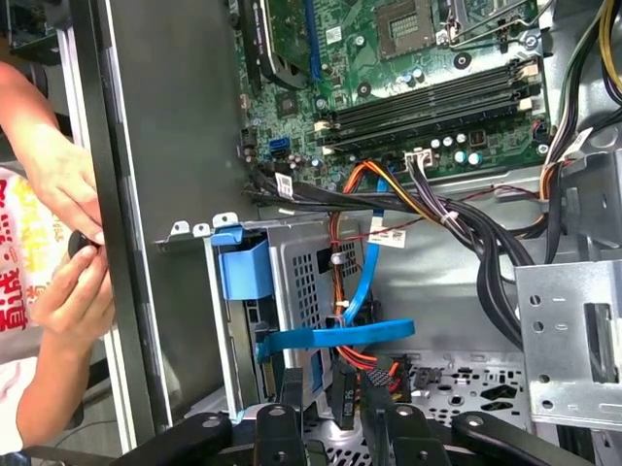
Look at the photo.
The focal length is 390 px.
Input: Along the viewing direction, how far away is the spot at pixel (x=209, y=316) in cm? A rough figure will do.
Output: Approx. 29cm.
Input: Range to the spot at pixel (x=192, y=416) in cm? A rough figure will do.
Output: Approx. 11cm.
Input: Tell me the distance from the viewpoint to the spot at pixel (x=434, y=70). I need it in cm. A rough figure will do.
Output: Approx. 28cm.
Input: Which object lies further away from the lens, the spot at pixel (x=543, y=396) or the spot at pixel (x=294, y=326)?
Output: The spot at pixel (x=294, y=326).
